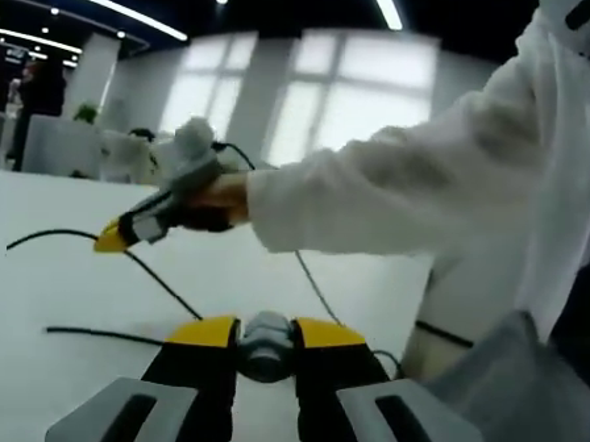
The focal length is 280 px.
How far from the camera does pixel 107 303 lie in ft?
1.171

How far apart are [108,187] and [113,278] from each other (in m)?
0.675

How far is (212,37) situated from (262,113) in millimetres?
1725

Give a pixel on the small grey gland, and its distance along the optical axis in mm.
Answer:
(266, 346), 89 mm

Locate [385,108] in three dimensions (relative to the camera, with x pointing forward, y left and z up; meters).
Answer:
(2.374, -0.872, 1.030)

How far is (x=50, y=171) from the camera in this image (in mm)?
954

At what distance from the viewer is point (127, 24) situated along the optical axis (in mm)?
3226

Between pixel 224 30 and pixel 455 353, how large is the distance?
15.611 ft

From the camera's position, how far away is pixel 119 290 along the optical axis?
0.404m

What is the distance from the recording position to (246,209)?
1.008 ft

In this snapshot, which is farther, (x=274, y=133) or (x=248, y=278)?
(x=274, y=133)

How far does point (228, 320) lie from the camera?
4.05 inches

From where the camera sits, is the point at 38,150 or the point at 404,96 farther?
the point at 404,96

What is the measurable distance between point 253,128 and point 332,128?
972mm

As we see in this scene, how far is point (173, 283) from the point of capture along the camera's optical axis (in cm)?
50.1

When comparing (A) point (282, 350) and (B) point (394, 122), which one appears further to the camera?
(B) point (394, 122)

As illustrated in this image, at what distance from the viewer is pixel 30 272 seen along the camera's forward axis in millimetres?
303

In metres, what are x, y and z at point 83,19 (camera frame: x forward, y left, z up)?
(2.783, 3.591, 3.451)
